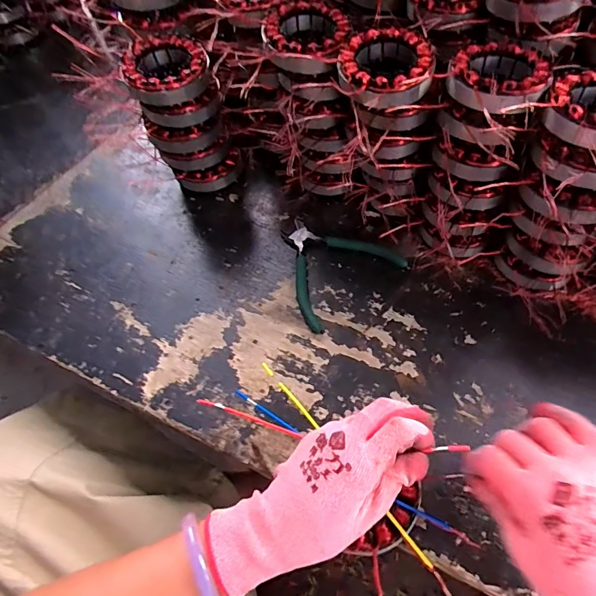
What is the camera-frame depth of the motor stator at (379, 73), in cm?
37.8
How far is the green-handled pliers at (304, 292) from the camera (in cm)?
46.9
